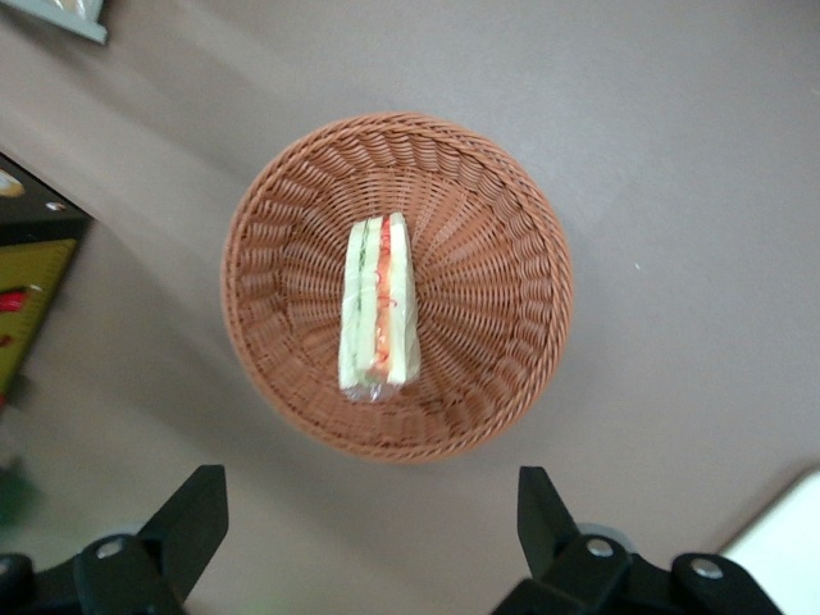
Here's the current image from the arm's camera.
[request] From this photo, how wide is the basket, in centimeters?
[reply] 29.2 centimeters.
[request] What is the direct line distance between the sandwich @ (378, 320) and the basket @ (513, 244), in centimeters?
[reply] 14.2 centimeters.
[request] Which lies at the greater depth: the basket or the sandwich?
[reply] The basket.
